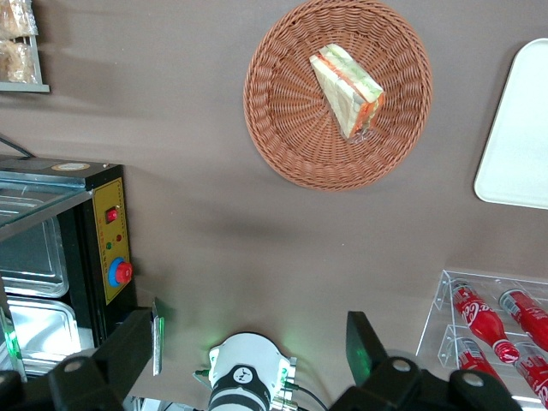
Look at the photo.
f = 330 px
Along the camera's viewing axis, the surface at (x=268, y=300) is 28 inches out.
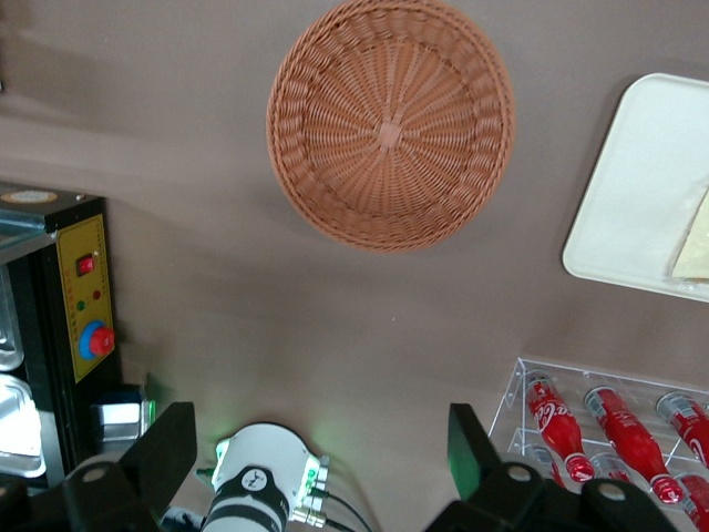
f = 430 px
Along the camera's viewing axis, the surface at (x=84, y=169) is 24 inches out.
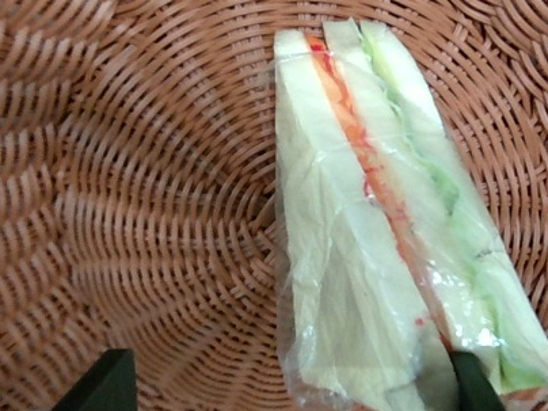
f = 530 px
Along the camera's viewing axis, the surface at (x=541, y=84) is 8 inches out.
